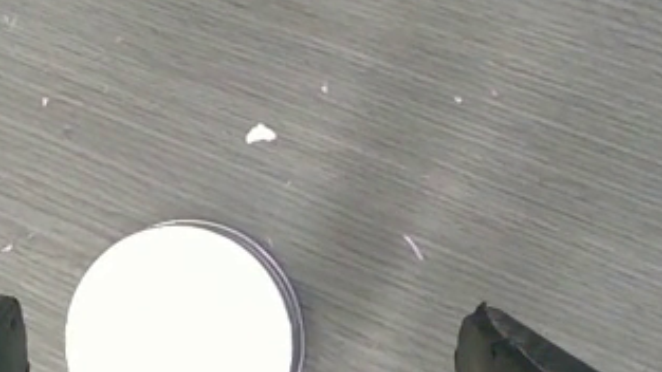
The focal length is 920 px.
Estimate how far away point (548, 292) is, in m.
0.295
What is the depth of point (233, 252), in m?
0.308
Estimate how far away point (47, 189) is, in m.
0.338
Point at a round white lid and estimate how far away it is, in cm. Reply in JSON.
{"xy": [178, 337], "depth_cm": 31.3}
